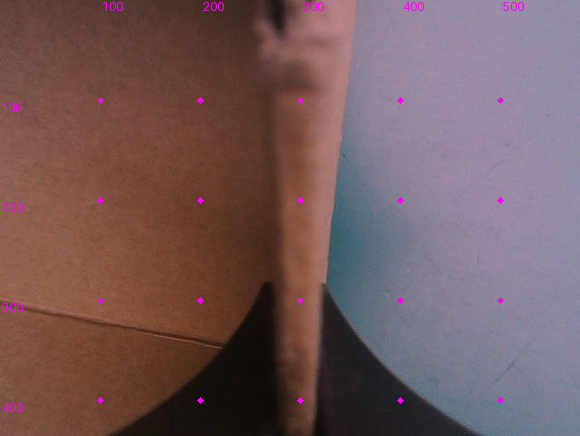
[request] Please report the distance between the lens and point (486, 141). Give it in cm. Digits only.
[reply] 21
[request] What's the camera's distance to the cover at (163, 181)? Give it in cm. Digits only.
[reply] 23
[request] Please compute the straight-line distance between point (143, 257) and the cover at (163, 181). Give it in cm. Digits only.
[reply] 4
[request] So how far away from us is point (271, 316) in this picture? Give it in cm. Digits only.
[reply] 10
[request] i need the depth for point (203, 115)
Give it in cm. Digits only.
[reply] 22
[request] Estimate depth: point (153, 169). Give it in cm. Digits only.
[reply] 23
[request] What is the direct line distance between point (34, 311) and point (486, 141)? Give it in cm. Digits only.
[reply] 24
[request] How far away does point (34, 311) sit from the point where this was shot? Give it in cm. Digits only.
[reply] 23
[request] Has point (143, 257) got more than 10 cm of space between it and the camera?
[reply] Yes.
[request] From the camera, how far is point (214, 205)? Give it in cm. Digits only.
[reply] 22
